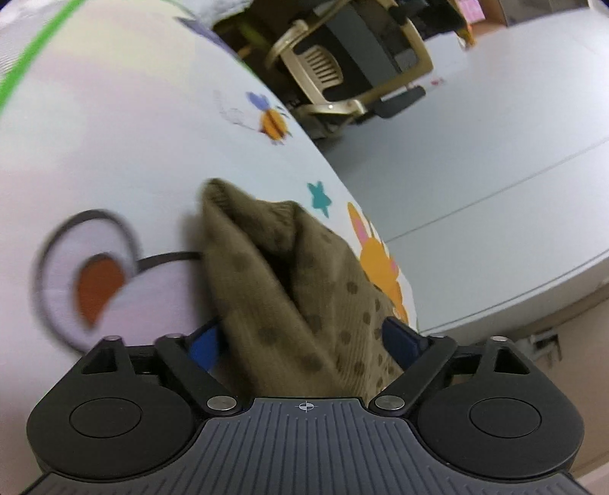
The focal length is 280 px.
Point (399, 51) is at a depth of 87.6 cm.
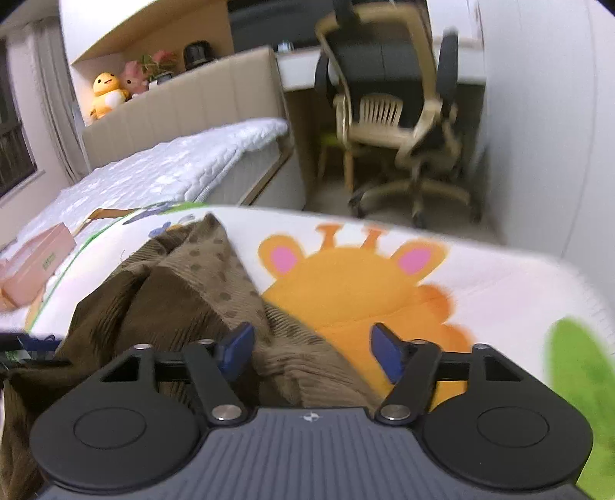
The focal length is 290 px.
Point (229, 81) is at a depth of 106.3 cm.
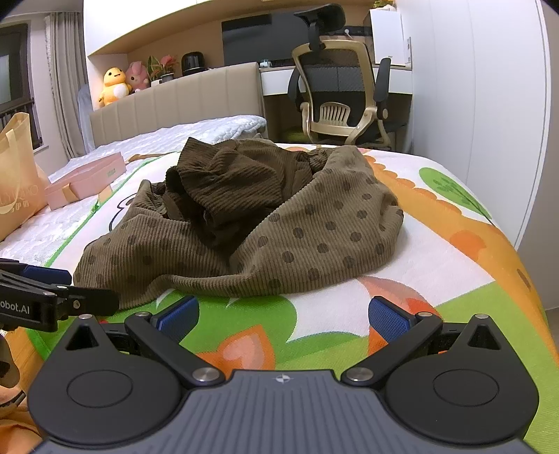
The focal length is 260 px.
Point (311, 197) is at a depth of 23.6 cm.
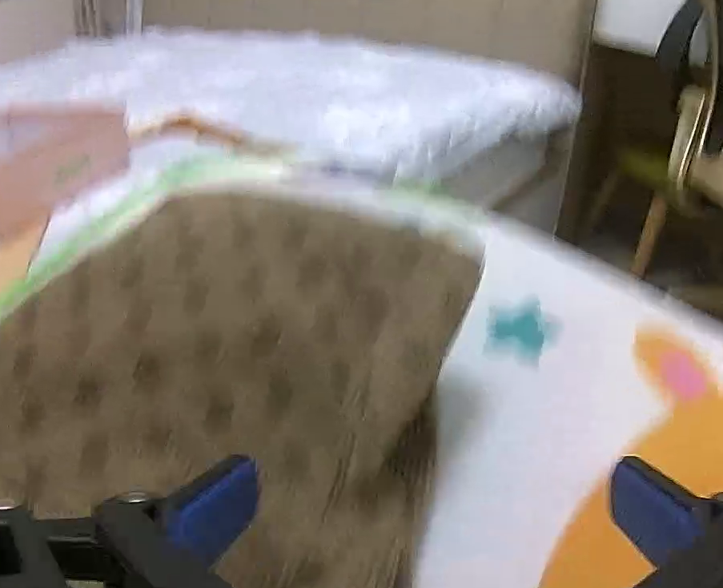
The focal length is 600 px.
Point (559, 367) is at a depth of 29.8 cm.
